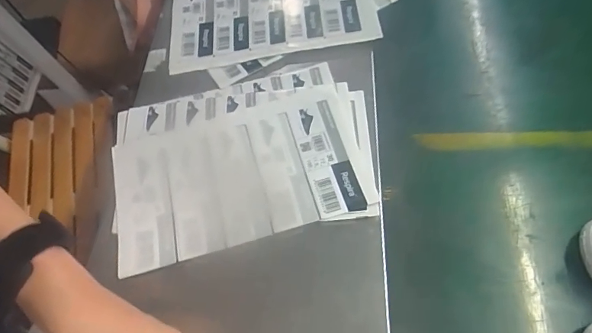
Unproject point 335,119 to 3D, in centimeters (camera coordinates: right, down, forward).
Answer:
(3.9, -4.7, 43.0)

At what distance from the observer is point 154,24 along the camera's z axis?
69.6 centimetres

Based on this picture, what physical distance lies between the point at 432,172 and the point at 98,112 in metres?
0.568

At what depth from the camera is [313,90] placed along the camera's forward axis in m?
0.450

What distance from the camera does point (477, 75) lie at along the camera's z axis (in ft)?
1.567

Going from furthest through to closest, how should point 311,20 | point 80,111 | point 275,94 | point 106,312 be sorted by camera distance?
point 80,111 → point 311,20 → point 275,94 → point 106,312

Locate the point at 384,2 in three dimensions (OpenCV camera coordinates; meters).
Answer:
(0.105, -0.194, 0.509)

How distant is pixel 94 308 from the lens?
25.4 cm

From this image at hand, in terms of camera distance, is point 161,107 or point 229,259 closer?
point 229,259

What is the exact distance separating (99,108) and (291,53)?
1.351ft

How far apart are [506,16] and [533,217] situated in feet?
0.831

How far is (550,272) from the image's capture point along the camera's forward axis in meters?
0.371

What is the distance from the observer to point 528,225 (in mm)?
387

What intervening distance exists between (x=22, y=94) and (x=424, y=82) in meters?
1.126

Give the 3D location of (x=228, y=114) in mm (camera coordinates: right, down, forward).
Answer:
(-71, -55, 448)

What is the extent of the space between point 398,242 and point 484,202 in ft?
0.290

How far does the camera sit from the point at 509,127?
444 mm

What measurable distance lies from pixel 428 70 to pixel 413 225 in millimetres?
179

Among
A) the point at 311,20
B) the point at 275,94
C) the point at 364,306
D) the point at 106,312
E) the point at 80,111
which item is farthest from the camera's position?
the point at 80,111

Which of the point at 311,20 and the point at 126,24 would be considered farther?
the point at 126,24

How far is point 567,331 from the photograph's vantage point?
0.352 meters

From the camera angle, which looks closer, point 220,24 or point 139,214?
point 139,214

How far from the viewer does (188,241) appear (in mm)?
379
